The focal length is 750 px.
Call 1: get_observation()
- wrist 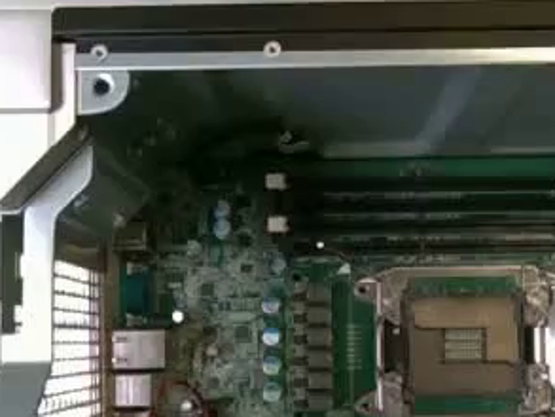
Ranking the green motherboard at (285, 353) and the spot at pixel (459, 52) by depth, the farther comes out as the green motherboard at (285, 353).
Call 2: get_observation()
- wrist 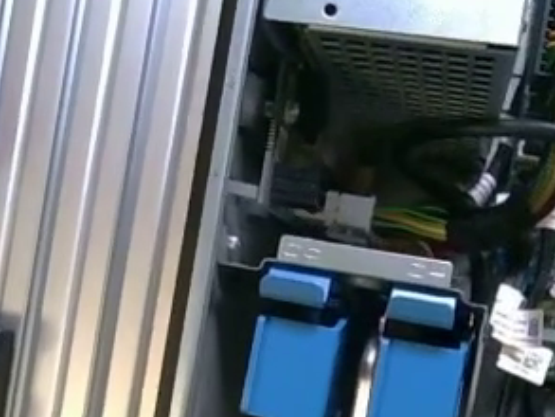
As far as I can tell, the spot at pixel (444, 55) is 190 millimetres from the camera.
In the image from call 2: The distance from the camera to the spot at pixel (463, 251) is 254 millimetres.
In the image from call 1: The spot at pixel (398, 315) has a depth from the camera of 354 millimetres.
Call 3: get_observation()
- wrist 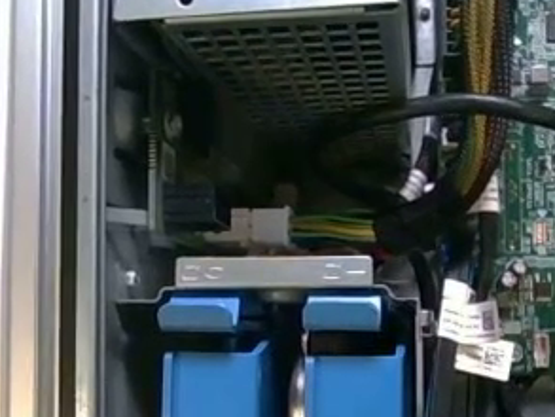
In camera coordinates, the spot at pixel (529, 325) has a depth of 282 millimetres.
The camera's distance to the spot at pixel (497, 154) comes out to 225 millimetres.
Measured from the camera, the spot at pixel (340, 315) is 156 millimetres away.
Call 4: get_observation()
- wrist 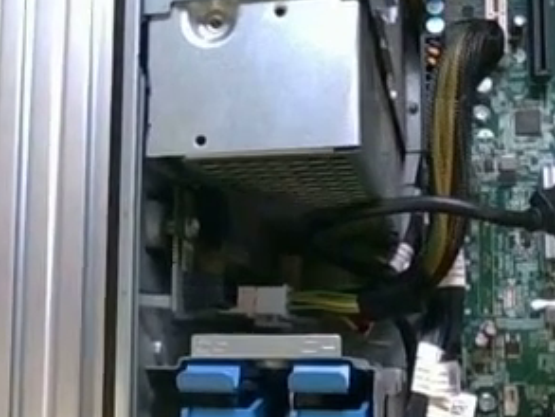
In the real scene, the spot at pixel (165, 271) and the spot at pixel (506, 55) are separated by 207 millimetres, point to point.
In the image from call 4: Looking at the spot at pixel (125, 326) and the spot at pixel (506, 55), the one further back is the spot at pixel (506, 55).
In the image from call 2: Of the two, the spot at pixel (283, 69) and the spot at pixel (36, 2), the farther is the spot at pixel (36, 2).
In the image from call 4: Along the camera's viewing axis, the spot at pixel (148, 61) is 229 millimetres out.
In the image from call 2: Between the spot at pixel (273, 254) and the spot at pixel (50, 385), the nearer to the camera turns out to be the spot at pixel (273, 254).
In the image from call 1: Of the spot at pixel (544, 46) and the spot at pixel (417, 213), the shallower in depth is the spot at pixel (544, 46).
